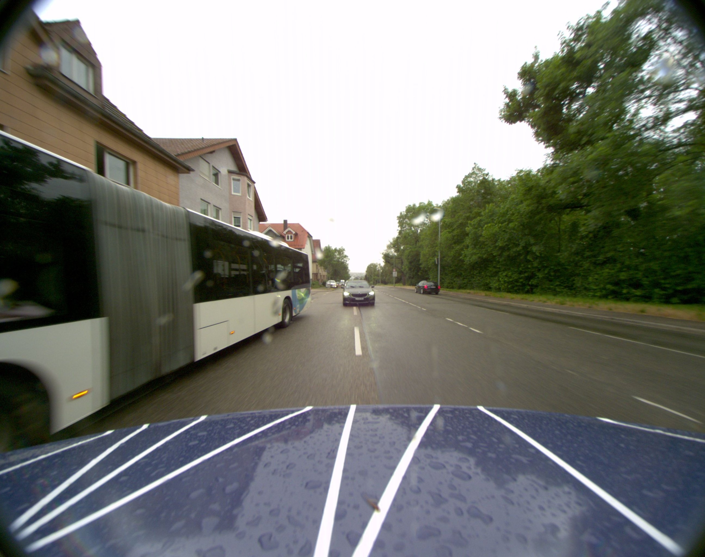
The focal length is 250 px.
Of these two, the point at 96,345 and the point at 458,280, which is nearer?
the point at 96,345

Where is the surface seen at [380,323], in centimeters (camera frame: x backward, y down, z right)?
(-924, 157, 101)

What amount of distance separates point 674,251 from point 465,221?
1770cm

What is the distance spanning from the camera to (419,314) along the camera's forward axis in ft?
37.9

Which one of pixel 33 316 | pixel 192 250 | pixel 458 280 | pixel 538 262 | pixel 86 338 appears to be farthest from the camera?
pixel 458 280

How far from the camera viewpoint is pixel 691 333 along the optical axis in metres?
7.56

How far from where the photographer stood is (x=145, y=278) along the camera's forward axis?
3183mm

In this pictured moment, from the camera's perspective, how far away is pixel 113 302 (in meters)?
2.74

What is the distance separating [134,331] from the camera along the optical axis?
2.99 m

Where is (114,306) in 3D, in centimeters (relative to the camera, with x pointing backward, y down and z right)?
(-275, 28, -266)

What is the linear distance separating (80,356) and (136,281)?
1001 millimetres

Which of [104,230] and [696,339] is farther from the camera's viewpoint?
[696,339]

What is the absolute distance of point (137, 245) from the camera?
3.09 m

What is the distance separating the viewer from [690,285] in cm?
1084

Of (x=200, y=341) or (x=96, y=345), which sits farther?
(x=200, y=341)

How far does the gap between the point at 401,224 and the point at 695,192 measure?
166 feet

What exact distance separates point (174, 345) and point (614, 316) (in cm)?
1586

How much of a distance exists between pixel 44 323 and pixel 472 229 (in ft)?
84.1

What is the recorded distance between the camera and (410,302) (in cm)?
1732

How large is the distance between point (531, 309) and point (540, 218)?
7418 mm

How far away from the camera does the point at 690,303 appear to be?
36.4 feet

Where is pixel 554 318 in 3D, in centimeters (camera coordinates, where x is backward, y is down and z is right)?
(-1112, 166, 901)

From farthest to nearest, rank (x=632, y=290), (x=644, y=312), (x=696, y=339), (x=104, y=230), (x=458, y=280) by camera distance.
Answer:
(x=458, y=280) → (x=632, y=290) → (x=644, y=312) → (x=696, y=339) → (x=104, y=230)
